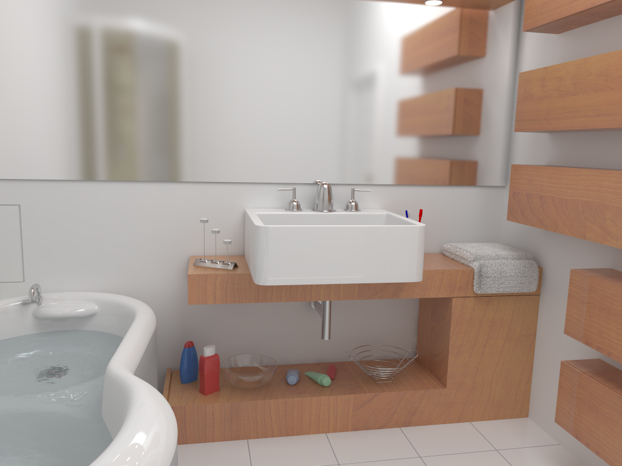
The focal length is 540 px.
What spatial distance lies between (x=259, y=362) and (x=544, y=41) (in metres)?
1.91

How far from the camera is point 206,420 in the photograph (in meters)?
2.19

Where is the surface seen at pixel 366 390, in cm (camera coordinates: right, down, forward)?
(24, 68, 234)

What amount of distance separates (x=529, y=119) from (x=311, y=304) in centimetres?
125

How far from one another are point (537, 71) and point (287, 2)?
108cm

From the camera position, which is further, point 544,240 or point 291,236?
point 544,240

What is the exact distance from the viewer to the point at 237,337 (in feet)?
8.29

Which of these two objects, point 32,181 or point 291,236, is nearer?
point 291,236

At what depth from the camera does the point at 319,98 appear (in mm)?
2415

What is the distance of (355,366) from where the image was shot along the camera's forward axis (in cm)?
259

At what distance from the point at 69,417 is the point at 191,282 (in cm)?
69

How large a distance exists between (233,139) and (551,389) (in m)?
1.75

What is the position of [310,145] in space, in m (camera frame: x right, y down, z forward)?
(0.00, -0.40, 2.44)

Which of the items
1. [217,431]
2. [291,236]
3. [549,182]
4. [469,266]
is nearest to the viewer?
[291,236]

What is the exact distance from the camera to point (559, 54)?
2.26 m

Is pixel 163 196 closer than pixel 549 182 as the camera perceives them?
No

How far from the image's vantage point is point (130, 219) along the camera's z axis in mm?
2350

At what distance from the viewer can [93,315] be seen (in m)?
2.24

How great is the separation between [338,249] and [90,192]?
1.11m

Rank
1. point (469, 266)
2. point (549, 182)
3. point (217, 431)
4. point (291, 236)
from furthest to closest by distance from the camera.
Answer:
point (469, 266)
point (217, 431)
point (549, 182)
point (291, 236)

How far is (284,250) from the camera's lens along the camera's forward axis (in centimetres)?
194

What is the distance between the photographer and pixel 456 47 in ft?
8.21

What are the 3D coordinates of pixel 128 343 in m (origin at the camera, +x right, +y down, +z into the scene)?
(-0.59, 0.36, 1.73)
